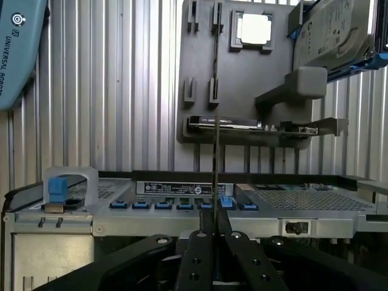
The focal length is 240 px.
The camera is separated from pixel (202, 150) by 0.370 meters.
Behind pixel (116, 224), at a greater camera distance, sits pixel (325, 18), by 0.087 meters.
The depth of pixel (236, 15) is 0.346 meters.
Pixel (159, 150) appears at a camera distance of 0.365 meters.
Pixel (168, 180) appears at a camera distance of 0.352 meters.
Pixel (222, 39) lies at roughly 0.356 meters from the camera.
